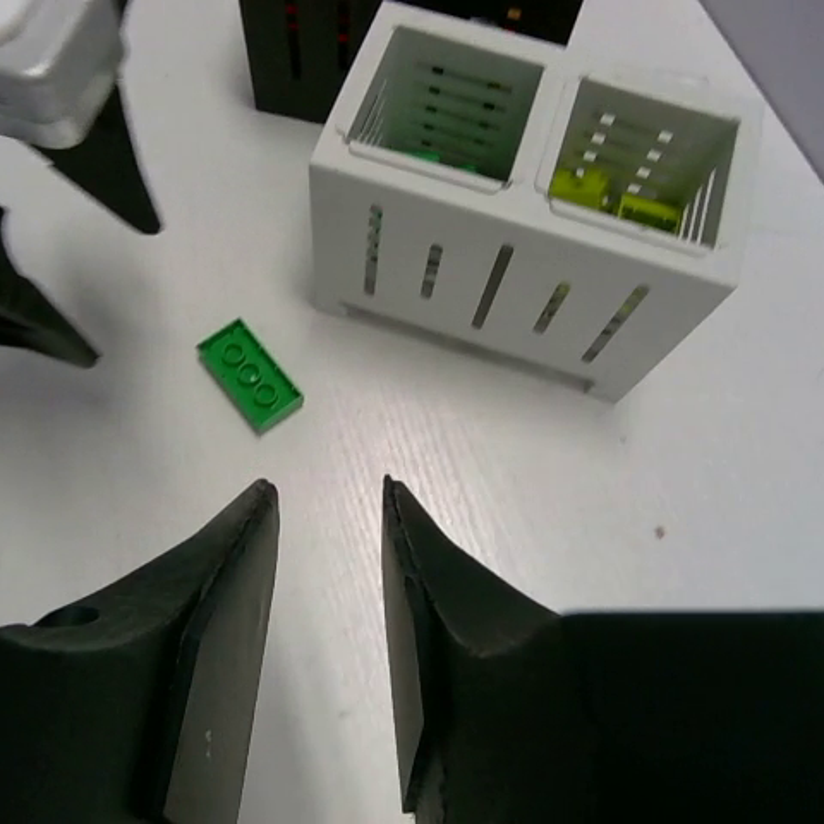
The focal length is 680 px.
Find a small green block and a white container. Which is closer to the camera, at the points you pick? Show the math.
Small green block: at (251, 378), depth ≈ 38.9 cm
White container: at (457, 248), depth ≈ 31.2 cm
Compare the depths: 31.2 < 38.9
Answer: white container
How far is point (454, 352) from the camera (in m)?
0.41
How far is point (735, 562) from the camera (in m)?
0.37
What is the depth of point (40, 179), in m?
0.44
